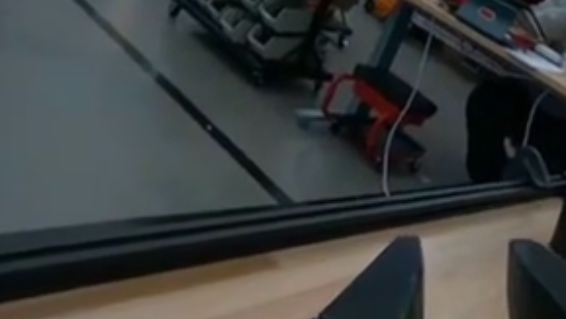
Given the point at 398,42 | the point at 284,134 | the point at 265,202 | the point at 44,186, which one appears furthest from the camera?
the point at 398,42

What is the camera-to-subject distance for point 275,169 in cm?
262.8

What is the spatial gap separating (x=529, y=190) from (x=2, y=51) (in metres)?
2.427

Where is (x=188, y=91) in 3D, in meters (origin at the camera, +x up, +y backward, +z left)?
(0.310, -3.006, 0.407)

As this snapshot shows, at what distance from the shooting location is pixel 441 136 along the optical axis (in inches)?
142.04

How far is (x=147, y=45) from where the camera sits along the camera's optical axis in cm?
332.3

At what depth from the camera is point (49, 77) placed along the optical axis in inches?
103.86

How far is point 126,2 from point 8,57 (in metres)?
1.241

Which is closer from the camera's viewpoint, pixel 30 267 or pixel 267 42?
pixel 30 267

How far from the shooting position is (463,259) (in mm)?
526

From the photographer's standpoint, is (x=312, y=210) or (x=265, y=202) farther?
(x=265, y=202)

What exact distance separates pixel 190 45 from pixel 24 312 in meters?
3.313

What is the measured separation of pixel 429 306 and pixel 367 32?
346.2cm

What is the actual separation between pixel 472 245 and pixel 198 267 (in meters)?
0.268

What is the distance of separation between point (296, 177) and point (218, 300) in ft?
7.377

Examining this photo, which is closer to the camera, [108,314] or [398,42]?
[108,314]

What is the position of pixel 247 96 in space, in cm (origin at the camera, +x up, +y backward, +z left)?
(30.9, -322.3, 15.8)

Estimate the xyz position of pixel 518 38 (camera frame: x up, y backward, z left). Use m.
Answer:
(0.504, -2.495, -0.966)

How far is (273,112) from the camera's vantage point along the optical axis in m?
3.158

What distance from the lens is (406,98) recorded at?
3.063 meters

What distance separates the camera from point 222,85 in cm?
323.6

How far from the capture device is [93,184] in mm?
2078

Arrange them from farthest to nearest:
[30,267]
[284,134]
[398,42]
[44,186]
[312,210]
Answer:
[398,42] > [284,134] > [44,186] > [312,210] > [30,267]
